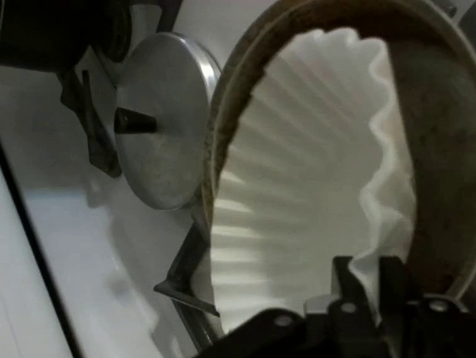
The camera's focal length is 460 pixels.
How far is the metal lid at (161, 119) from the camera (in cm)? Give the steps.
Actual size ≈ 15.4 cm
Edges: (147, 204), (176, 34)
Apparent size = √((176 - 147)² + (204 - 34)²) = 172 px
Distance from the camera = focal length × actual size / apparent size = 460 × 15.4 / 172 = 41.2 cm
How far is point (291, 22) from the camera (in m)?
0.22
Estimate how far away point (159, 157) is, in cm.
42.1
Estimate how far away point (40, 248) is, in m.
0.48
